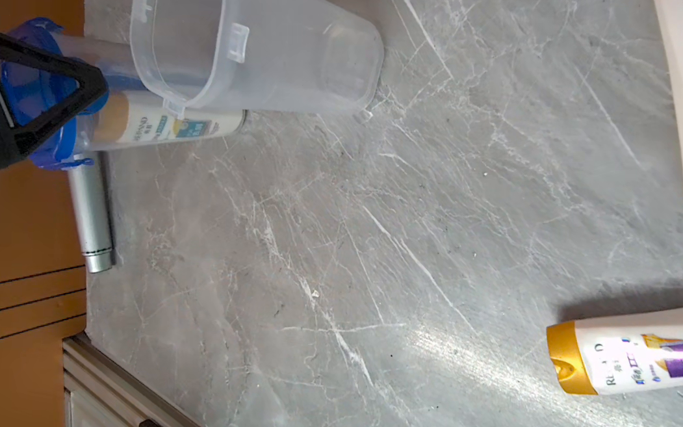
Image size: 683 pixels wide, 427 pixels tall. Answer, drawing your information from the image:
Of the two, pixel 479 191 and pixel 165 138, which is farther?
pixel 165 138

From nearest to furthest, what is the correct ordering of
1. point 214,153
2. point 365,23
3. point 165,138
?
1. point 365,23
2. point 165,138
3. point 214,153

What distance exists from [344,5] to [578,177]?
0.688 feet

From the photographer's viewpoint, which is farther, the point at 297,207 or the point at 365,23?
the point at 297,207

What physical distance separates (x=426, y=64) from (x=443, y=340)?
0.18m

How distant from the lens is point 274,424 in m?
0.44

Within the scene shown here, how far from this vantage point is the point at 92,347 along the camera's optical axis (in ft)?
2.27

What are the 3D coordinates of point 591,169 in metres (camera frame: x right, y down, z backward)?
(0.147, -0.024, -0.236)

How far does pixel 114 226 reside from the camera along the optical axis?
0.59m

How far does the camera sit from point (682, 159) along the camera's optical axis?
19.3cm

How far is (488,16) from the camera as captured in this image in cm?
26.5

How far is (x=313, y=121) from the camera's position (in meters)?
0.37

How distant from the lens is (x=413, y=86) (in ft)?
1.00

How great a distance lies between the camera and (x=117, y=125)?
0.33 m

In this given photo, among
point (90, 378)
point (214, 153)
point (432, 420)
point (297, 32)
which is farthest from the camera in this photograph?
point (90, 378)

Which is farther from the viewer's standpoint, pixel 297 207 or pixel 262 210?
pixel 262 210

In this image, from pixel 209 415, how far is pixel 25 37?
0.37 meters

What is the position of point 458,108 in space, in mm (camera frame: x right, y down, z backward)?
(80, -67, -285)

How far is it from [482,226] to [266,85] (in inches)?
6.18

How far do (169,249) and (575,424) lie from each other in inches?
16.94

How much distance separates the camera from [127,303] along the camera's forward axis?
0.59 m

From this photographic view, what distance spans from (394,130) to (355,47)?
0.06 meters

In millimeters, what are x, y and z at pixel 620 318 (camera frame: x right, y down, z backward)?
(152, 54, -217)
